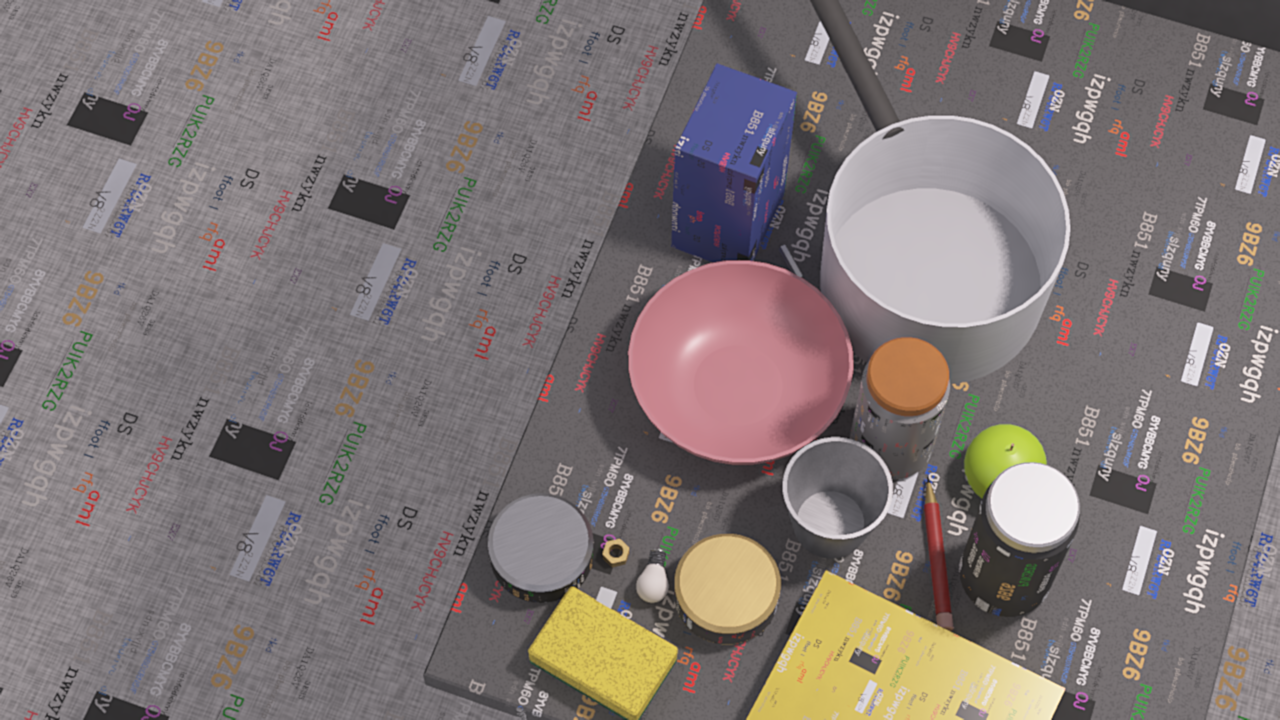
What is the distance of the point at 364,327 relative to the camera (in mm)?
2896

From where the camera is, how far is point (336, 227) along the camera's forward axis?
2.96m

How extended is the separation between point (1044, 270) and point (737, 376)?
0.28m

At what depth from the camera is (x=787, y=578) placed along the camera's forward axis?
190.6 centimetres

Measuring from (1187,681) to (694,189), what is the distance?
0.56 meters

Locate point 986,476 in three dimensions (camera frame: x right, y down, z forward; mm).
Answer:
(281, 94, 1892)

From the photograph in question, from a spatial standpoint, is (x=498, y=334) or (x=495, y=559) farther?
(x=498, y=334)

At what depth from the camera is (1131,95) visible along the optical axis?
2112 millimetres

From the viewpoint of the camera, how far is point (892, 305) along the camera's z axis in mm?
2012

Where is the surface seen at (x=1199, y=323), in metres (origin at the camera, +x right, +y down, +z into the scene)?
(0.482, -0.031, 2.011)

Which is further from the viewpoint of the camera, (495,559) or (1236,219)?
(1236,219)

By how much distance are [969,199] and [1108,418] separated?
0.771 ft

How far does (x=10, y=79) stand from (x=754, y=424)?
1488mm

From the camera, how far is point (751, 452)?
6.349 feet

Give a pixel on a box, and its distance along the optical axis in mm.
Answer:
[731,166], 1883 mm

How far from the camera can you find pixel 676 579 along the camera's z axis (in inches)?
73.63

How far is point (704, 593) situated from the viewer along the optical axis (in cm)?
186.2

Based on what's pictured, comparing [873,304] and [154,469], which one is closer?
[873,304]
